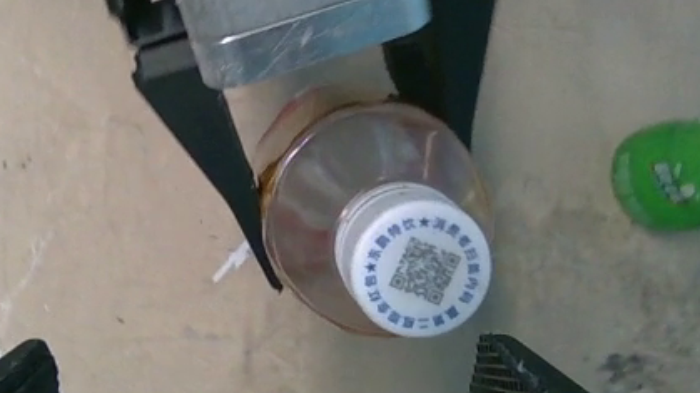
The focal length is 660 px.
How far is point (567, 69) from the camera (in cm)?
42.6
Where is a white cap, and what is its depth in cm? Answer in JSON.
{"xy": [413, 258], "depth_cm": 13.3}
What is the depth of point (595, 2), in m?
0.45
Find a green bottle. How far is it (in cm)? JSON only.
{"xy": [680, 174], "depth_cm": 36.5}
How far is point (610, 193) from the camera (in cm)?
41.3
